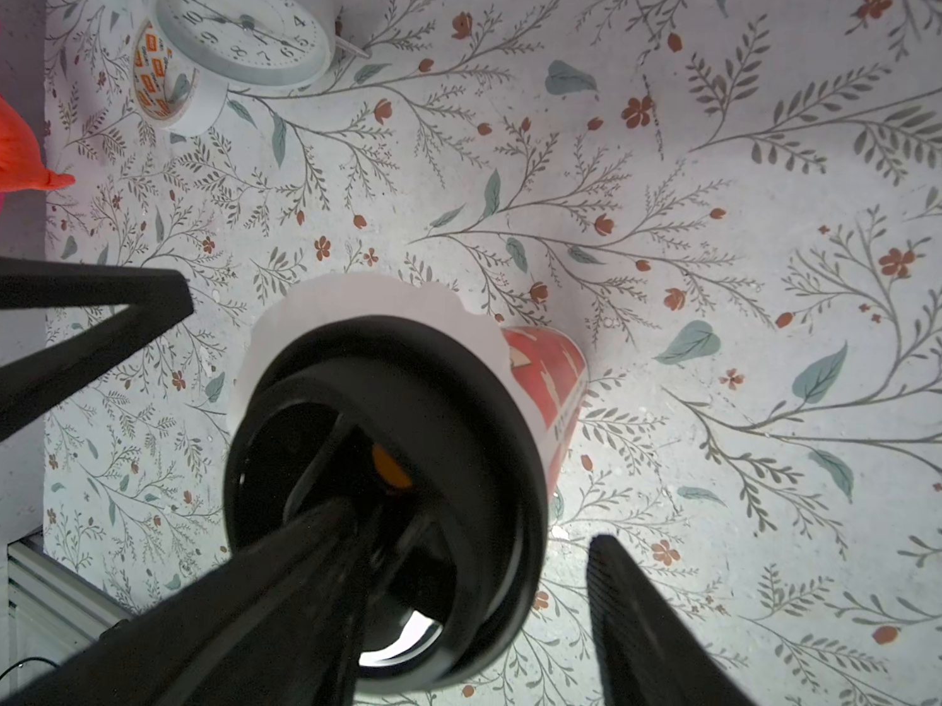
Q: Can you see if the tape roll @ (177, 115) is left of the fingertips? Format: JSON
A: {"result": true}
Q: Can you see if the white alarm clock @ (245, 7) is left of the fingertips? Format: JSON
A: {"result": true}
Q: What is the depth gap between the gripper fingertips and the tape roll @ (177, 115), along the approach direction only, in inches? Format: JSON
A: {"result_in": 12.5}
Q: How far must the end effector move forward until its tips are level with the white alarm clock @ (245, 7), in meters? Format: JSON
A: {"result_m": 0.241}
